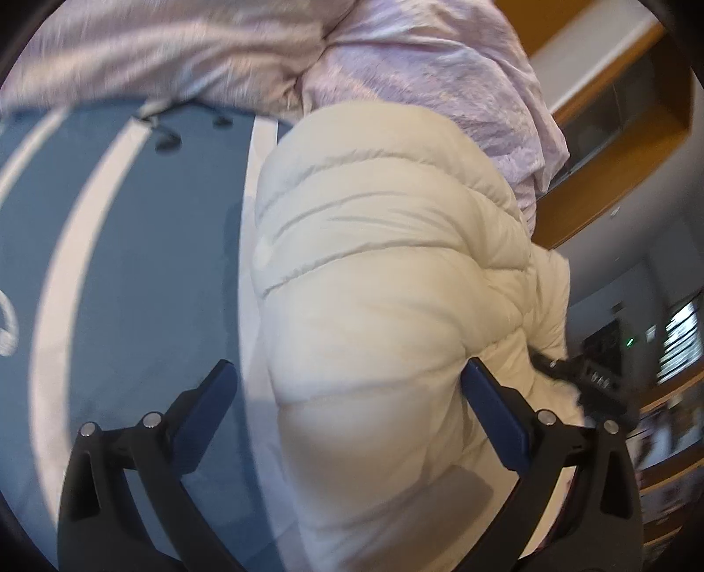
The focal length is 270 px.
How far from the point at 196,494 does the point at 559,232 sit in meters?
1.734

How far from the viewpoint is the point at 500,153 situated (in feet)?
1.100

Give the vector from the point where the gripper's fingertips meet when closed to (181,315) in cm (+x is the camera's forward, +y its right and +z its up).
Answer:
(0.1, -9.5, 1.9)

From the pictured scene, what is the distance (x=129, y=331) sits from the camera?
4.29 inches

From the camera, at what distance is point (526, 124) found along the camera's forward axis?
0.971 feet

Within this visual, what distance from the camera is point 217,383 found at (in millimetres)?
91

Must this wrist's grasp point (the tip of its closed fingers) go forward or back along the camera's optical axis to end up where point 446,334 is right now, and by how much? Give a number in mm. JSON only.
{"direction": "back", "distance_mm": 29}

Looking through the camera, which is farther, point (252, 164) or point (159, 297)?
point (252, 164)

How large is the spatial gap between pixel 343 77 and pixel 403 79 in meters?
0.072

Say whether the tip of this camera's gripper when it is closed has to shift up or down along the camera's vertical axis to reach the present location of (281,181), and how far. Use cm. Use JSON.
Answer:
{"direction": "up", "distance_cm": 9.1}

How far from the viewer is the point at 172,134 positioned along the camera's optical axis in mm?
179

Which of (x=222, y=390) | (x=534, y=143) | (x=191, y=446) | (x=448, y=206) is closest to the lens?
(x=191, y=446)

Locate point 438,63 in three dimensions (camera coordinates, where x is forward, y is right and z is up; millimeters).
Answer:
(231, 108, 273)

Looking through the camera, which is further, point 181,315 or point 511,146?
point 511,146

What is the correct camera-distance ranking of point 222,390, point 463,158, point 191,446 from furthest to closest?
1. point 463,158
2. point 222,390
3. point 191,446

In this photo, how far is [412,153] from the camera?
12.1cm

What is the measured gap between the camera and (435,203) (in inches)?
4.47

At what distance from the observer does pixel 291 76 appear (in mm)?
240

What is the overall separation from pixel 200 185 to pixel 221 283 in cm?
8.8

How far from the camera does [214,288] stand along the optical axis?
5.89 inches

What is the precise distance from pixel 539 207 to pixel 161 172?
1.780 meters

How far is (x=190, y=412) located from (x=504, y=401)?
10.4cm

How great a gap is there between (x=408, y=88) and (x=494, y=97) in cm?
12.6

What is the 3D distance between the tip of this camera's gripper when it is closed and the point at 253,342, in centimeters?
5.9

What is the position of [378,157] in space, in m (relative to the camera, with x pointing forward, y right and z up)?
(0.119, 0.013, 0.063)

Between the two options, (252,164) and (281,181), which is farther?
(252,164)

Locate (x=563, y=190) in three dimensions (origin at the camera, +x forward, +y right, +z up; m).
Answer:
(1.143, 1.253, 0.573)
